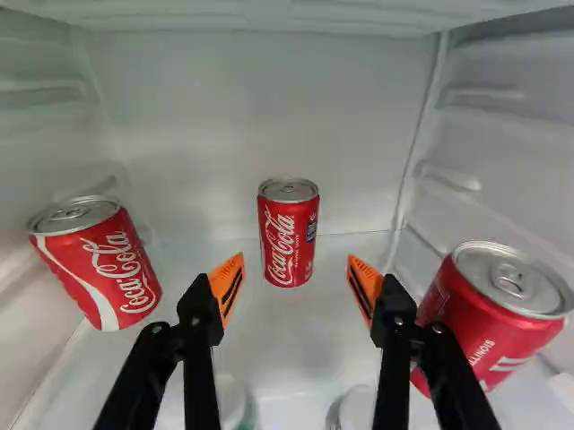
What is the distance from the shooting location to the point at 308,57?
0.217 meters

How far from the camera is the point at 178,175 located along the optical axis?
10.32 inches

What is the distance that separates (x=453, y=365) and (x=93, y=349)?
272 millimetres

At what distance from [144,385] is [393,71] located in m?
0.326

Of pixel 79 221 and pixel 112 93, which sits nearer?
pixel 79 221

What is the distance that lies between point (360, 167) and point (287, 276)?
0.177 meters

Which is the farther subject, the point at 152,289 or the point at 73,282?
the point at 152,289

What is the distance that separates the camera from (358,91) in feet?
0.785

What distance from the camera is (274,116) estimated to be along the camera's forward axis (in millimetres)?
242

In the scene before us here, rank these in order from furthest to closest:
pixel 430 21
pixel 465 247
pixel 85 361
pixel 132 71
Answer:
1. pixel 132 71
2. pixel 85 361
3. pixel 430 21
4. pixel 465 247

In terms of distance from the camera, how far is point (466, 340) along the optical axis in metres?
0.111

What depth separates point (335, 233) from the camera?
0.339 m

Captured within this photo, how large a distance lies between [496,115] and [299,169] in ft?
0.669

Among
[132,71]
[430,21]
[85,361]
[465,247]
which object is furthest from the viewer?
[132,71]

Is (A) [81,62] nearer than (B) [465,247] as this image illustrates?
No

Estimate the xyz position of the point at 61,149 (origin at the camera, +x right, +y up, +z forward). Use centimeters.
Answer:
(-19.9, 6.4, 17.6)

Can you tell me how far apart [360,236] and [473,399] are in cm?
27.2

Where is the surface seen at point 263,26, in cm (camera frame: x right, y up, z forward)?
(-2.8, 17.2, 18.3)

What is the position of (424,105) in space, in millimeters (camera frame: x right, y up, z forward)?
(156, 143, 255)

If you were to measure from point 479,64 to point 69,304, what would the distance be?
43.6cm

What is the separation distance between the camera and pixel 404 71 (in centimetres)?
23.3

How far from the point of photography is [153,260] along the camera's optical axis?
0.294 meters

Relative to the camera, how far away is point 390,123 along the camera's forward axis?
0.861ft
